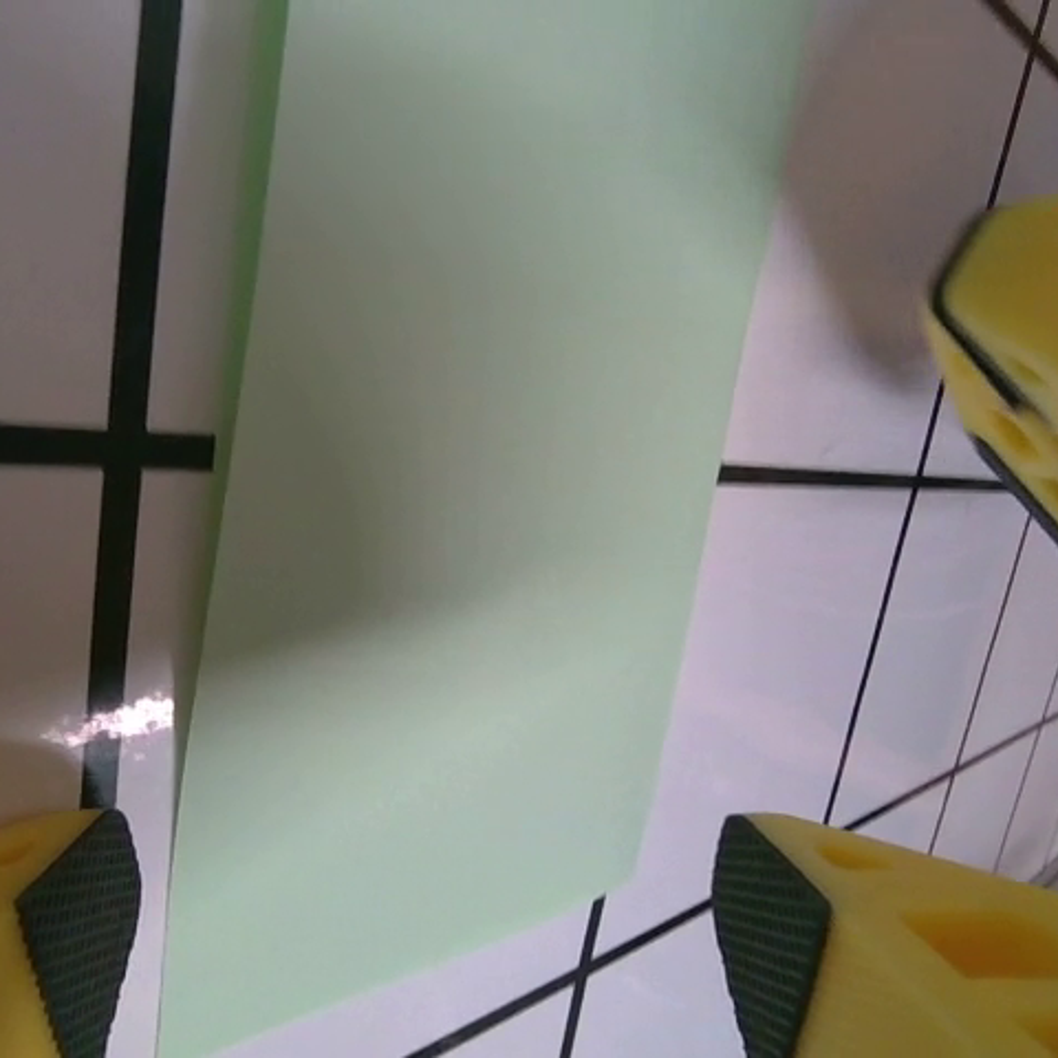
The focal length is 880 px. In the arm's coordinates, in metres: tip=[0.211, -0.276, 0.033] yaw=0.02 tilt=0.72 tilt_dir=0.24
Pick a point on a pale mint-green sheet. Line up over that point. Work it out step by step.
Pale mint-green sheet: pixel (521, 188)
Going straight down, the gripper lands at: (301, 757)
Gap right in the picture ≈ 0.035 m
Gap up in the picture ≈ 0.068 m
Picture right, in the arm's axes = (cos(yaw), sin(yaw)) = (cos(0.02), sin(0.02)) = (1.000, 0.020)
Picture up, in the arm's axes = (-sin(yaw), cos(yaw)) = (-0.020, 1.000)
Move = gap right * picture right + gap up * picture up = 0.035 * (1.000, 0.020) + 0.068 * (-0.020, 1.000) = (0.034, 0.069) m
Goal = tip + move = (0.211, -0.276) + (0.034, 0.069) = (0.245, -0.207) m
Distance to move = sqrt(0.034^2 + 0.069^2) = 0.077 m
Lined up before moving (within 0.02 m)? 0.077 >= 0.02, so no
